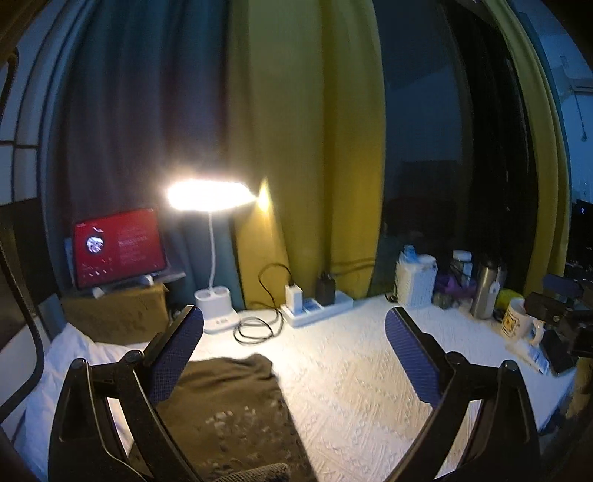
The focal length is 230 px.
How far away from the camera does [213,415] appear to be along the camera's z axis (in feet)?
0.811

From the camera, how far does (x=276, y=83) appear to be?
384mm

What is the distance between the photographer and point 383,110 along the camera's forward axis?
1.361ft

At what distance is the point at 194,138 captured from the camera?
405 mm

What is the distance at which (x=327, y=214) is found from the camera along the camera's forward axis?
1.847ft

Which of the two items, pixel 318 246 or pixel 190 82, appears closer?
pixel 190 82

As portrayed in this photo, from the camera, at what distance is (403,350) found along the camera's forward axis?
88 millimetres

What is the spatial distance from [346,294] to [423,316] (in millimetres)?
229

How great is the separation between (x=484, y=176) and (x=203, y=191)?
1.189 m

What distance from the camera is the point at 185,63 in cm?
32.5

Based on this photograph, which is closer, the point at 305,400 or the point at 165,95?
the point at 305,400

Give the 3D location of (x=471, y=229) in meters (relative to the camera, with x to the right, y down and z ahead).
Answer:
(0.813, -0.071, 0.817)

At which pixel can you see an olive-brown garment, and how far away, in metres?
[230,404], 0.275 metres

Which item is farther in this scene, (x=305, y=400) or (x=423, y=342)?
(x=305, y=400)

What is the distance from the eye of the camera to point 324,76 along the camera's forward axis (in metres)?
0.439

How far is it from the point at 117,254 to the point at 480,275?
879 mm

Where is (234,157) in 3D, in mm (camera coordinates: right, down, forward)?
(-128, -183, 444)

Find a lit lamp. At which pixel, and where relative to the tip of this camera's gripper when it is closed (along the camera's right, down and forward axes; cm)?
(209,197), offset (-16.6, -12.8, 28.6)

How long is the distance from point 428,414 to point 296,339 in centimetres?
32.6
